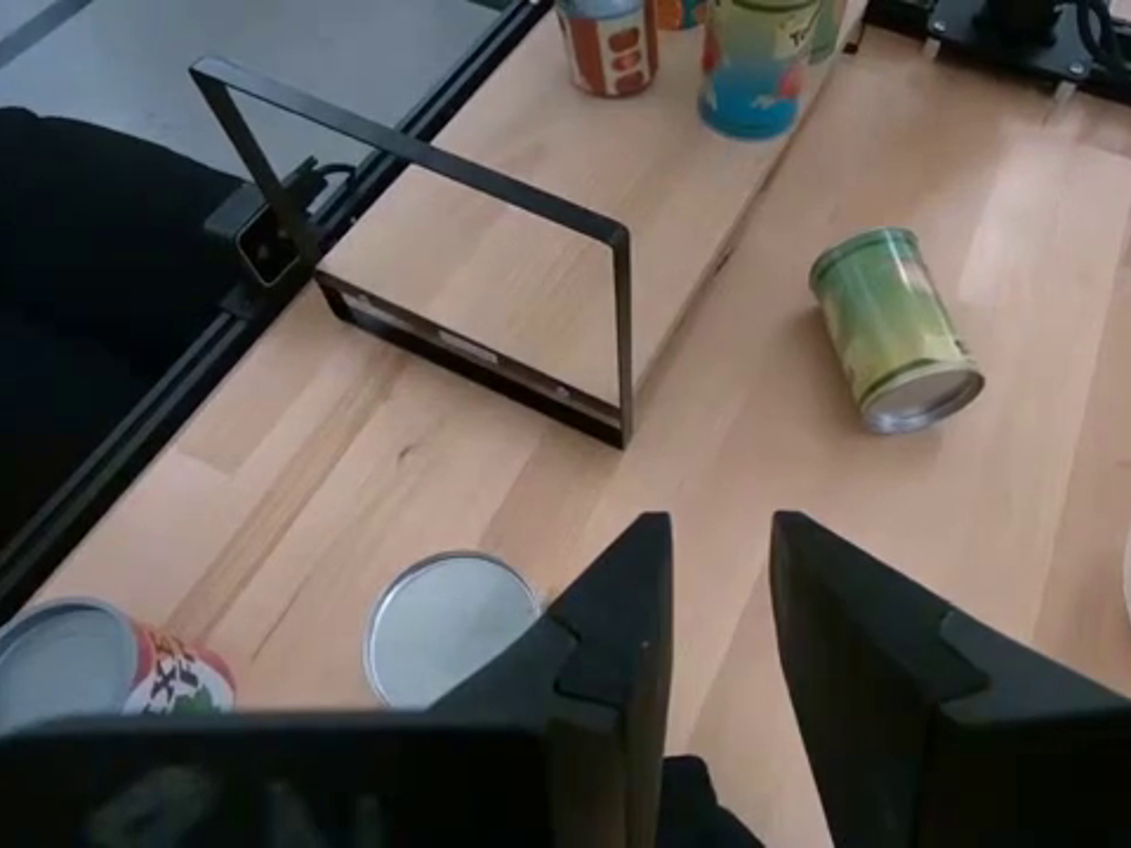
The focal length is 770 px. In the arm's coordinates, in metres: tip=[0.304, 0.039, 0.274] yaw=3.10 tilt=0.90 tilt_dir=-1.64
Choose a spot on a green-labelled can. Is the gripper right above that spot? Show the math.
Green-labelled can: pixel (905, 361)
Going straight down, the gripper lands at: (655, 776)
Gap right in the image ≈ 0.125 m
Gap up in the image ≈ 0.189 m
Image right, in the arm's axes = (cos(yaw), sin(yaw)) = (cos(3.10), sin(3.10)) = (-0.999, 0.042)
Image up, in the arm's axes = (-sin(yaw), cos(yaw)) = (-0.042, -0.999)
Move = gap right * image right + gap up * image up = 0.125 * (-0.999, 0.042) + 0.189 * (-0.042, -0.999) = (-0.133, -0.184) m
Target = tip + move = (0.304, 0.039) + (-0.133, -0.184) = (0.171, -0.145) m
Distance to move = sqrt((-0.133)^2 + (-0.184)^2) = 0.227 m
Lined up (within 0.02 m)? 0.227 >= 0.02, so no
